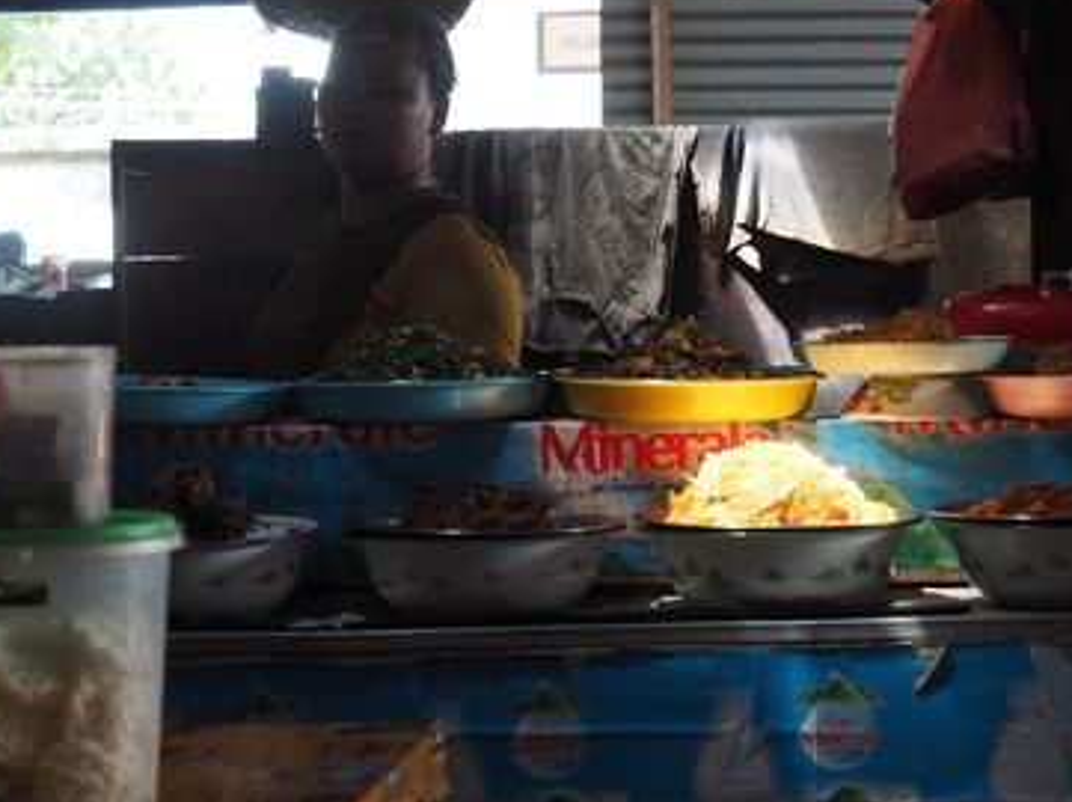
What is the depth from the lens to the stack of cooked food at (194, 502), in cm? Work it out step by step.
Edge pixels: (163, 472), (239, 537)
True span parallel to the image plane: about 20.4 cm
Apparent span = sqrt((239 - 163)^2 + (537 - 472)^2) = 100 px
Focal length: about 2470 px
Depth = focal length * true span / apparent span = 2470 * 20.4 / 100 = 503.9 cm
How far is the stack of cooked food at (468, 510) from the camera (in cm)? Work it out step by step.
Edge pixels: (406, 506), (554, 506)
True span parallel to the image plane: about 30.4 cm
Apparent span = 554 - 406 = 148 px
Depth = focal length * true span / apparent span = 2470 * 30.4 / 148 = 507.4 cm
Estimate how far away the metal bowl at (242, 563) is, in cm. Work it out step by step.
Edge pixels: (171, 568), (303, 568)
True span parallel to the image plane: about 26.4 cm
Apparent span = 303 - 171 = 132 px
Depth = focal length * true span / apparent span = 2470 * 26.4 / 132 = 494.0 cm
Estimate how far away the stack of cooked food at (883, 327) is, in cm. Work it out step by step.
Edge pixels: (818, 336), (959, 337)
True span parallel to the image plane: about 33.0 cm
Apparent span = sqrt((959 - 818)^2 + (337 - 336)^2) = 141 px
Depth = focal length * true span / apparent span = 2470 * 33.0 / 141 = 578.1 cm
